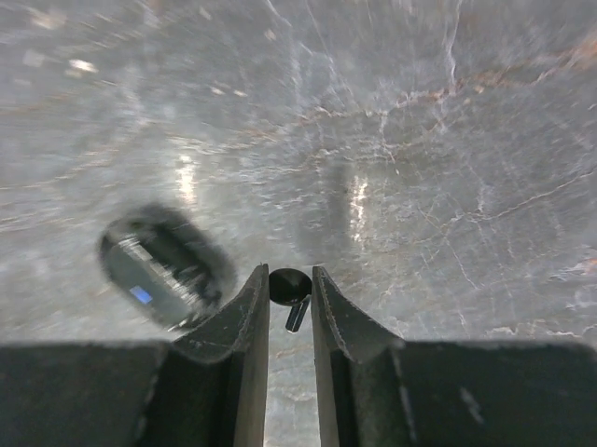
Give me the direct distance from the surface at (274, 127) to the surface at (459, 305). Measure in centimetres. Round it. 13
What distance separates the surface at (459, 305) from the camera, in centimetres? Round it. 19
What's the z-distance of the surface at (511, 52) from the camera, in centimetres? Round it. 16
Given 8 centimetres, is the surface at (434, 167) nearer the camera than that? Return a boolean. False
Looking at this photo, what's the depth of the surface at (274, 127), in centimetres? Round it. 17
